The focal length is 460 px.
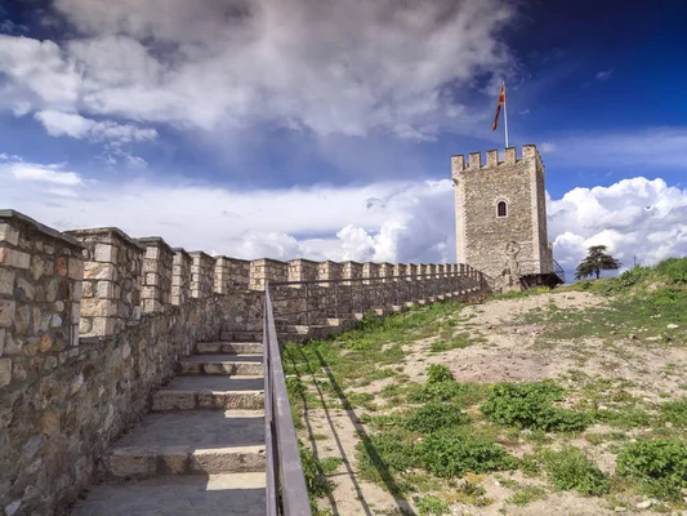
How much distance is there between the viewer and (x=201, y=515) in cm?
348

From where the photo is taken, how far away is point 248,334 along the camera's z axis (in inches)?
382

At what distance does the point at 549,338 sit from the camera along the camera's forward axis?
8.83 meters

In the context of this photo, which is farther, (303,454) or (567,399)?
(567,399)

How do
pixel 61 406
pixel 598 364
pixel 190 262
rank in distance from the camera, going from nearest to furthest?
pixel 61 406
pixel 598 364
pixel 190 262

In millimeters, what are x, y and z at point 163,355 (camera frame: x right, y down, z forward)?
(-2484, 1345, 6494)

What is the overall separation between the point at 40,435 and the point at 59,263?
1.24 m

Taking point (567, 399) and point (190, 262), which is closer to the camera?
point (567, 399)

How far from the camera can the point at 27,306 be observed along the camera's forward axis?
3211 millimetres

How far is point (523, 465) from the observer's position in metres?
4.25

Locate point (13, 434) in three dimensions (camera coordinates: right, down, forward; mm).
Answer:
(-2067, 1105, 2988)

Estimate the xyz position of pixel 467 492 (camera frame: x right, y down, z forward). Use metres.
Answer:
(1.05, 1.98, 3.89)

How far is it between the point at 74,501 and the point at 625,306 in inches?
461

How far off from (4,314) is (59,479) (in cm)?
144

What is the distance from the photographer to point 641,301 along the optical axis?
37.6 ft

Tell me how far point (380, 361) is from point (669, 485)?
531cm

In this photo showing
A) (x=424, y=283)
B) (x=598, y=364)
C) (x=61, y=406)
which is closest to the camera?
(x=61, y=406)

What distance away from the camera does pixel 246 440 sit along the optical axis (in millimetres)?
4649

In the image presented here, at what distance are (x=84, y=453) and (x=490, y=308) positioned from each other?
1079 cm

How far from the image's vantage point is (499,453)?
4.42 metres

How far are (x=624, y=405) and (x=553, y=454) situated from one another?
1746 mm

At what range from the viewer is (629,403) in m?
5.53

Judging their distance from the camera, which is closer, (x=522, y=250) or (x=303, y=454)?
(x=303, y=454)
